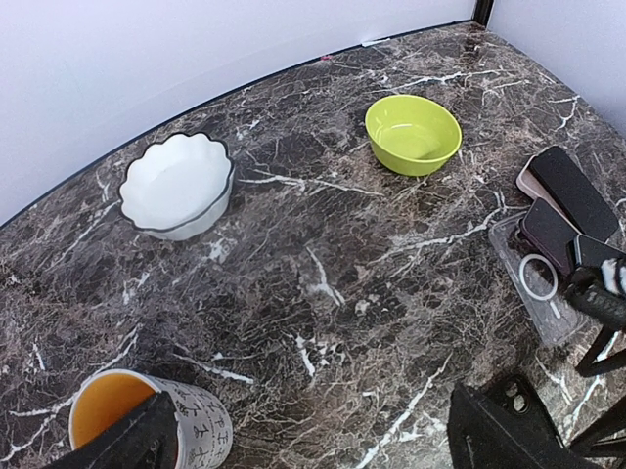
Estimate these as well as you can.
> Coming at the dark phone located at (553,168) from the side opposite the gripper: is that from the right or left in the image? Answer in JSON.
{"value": "right"}
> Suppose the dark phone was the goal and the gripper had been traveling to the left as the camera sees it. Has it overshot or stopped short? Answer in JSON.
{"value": "overshot"}
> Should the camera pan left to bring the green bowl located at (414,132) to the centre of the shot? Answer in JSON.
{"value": "no"}
